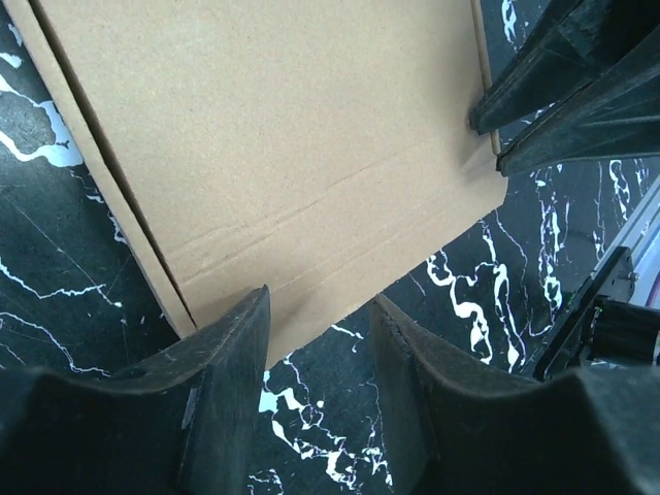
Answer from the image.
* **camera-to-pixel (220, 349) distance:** 4 inches
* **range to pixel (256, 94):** 6 inches
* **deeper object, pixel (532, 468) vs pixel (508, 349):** pixel (508, 349)
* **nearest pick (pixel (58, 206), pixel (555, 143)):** pixel (58, 206)
